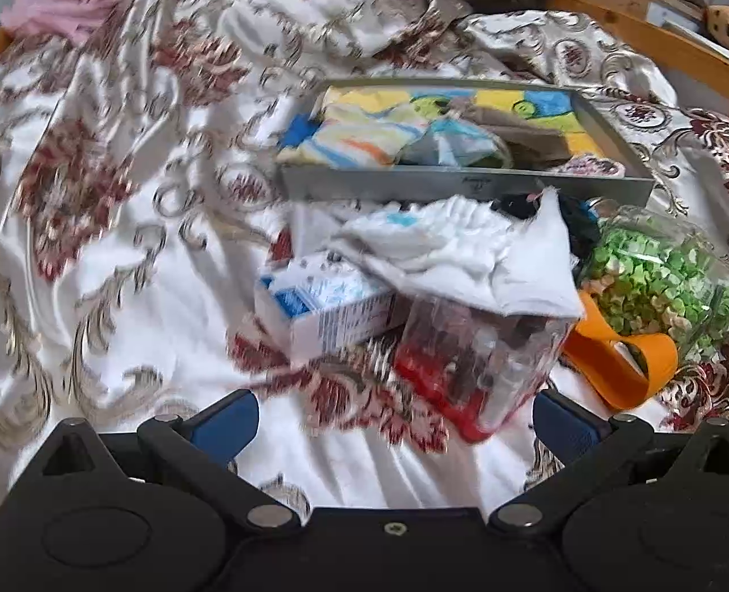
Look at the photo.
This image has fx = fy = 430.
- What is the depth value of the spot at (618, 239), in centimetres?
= 27.8
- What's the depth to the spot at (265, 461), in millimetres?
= 191
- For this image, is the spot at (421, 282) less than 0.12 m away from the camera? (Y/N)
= N
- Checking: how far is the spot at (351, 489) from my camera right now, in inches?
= 7.3
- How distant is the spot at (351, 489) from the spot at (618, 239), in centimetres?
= 25.4
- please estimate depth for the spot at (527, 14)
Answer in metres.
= 0.637
